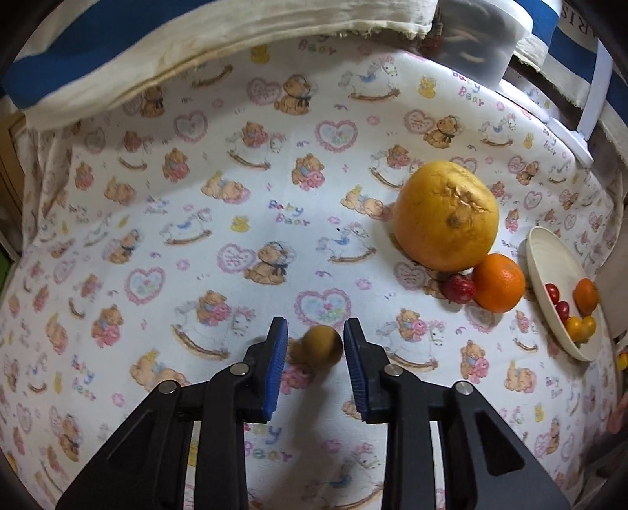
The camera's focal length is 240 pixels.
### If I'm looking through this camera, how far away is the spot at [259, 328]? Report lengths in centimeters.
14.0

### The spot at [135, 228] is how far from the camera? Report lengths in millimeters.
175

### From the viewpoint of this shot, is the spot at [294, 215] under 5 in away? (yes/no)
No

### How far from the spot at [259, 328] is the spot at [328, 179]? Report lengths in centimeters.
14.5

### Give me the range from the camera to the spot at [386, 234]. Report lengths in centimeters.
19.9

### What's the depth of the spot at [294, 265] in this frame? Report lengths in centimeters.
17.1

